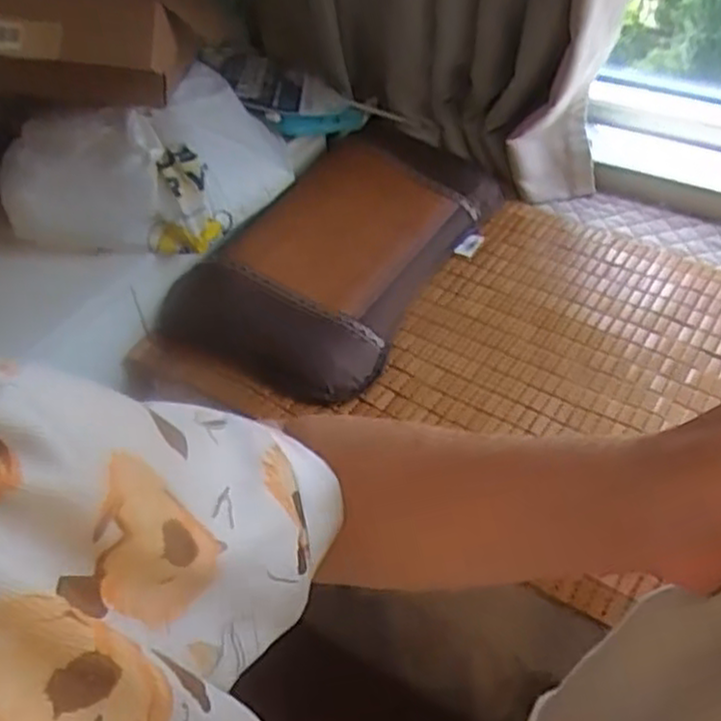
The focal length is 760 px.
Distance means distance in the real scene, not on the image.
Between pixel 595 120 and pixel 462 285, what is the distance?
0.379 meters

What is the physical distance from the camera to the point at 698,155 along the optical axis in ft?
3.858

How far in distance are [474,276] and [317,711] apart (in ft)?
2.161

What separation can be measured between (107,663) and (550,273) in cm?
92.3

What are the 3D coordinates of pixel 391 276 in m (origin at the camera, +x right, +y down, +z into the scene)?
(0.043, -0.116, 1.047)

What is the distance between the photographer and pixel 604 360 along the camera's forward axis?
0.969 metres

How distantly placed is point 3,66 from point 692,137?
3.223ft

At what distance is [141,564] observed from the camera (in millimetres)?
247

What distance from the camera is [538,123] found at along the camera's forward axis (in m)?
1.109

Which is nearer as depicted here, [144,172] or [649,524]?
[649,524]

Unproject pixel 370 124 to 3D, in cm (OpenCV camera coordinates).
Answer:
(1.6, -36.4, 117.5)

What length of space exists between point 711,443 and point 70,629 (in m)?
0.203

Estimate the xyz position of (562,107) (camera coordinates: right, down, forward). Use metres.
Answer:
(0.291, -0.365, 1.097)

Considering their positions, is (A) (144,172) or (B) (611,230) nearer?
(A) (144,172)

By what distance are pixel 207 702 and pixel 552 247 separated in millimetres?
934

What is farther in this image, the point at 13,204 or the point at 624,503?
the point at 13,204

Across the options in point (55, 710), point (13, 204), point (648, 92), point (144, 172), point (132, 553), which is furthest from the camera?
point (648, 92)

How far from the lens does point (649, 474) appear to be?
266 millimetres

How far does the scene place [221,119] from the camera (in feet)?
3.402

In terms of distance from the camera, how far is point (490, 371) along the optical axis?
3.184 ft

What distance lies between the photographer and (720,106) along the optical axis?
1.149 metres

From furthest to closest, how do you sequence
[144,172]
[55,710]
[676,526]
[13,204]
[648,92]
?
[648,92] → [13,204] → [144,172] → [676,526] → [55,710]

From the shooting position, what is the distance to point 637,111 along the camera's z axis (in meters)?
1.188
